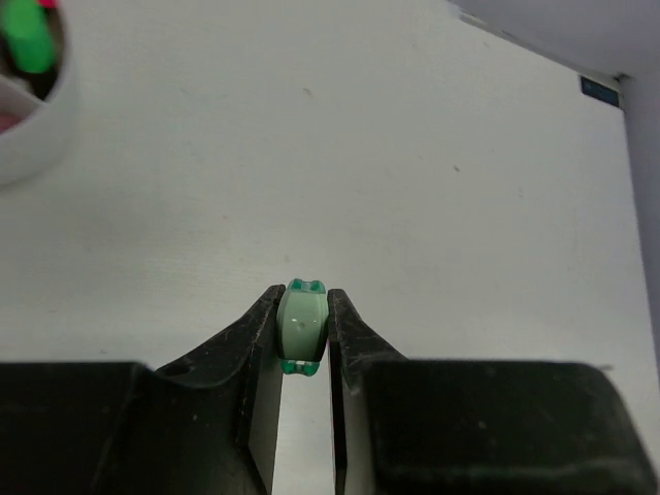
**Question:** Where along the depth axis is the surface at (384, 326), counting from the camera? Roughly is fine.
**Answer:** 16 inches

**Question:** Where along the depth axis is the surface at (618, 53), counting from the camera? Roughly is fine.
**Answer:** 26 inches

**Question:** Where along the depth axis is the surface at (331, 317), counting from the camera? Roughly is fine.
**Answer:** 4 inches

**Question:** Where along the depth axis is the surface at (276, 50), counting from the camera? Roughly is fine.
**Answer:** 16 inches

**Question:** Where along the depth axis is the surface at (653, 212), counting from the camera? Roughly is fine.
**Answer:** 27 inches

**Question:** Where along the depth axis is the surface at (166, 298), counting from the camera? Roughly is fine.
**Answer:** 13 inches

